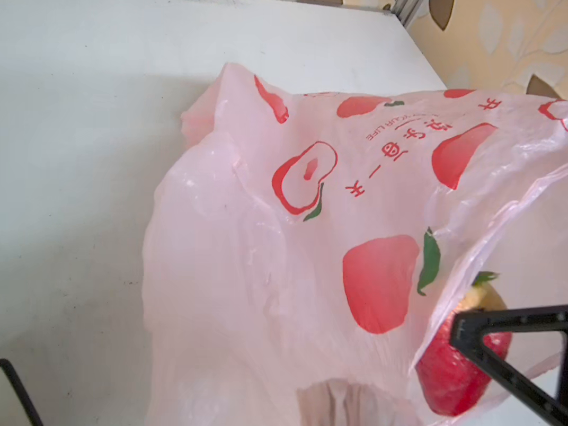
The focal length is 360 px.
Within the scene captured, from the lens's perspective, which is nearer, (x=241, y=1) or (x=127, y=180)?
(x=127, y=180)

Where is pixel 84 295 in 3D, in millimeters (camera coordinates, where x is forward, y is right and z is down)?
(268, -130, 52)

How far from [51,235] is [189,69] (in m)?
0.211

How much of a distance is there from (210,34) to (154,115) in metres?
0.144

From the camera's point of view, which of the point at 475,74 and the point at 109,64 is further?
the point at 475,74

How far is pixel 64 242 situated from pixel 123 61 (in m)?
0.187

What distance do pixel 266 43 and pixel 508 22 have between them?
403 millimetres

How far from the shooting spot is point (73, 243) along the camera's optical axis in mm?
284

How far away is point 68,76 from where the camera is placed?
35.4 centimetres

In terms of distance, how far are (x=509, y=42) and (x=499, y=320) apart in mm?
565

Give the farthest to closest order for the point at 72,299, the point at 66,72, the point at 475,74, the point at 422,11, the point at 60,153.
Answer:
the point at 422,11, the point at 475,74, the point at 66,72, the point at 60,153, the point at 72,299

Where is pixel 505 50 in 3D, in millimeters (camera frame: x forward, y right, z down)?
(540, 375, -258)

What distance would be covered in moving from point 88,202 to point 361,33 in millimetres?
468

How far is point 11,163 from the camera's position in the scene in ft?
0.985

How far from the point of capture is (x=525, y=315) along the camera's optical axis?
144mm

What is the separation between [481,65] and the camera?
22.81 inches

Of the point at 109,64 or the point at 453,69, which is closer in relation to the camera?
the point at 109,64

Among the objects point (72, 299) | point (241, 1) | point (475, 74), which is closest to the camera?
point (72, 299)

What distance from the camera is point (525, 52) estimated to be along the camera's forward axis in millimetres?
512

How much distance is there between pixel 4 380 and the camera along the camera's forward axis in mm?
217

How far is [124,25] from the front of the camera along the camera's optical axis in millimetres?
407

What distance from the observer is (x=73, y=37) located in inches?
14.83

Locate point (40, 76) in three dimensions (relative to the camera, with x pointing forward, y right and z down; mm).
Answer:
(345, -203, -110)
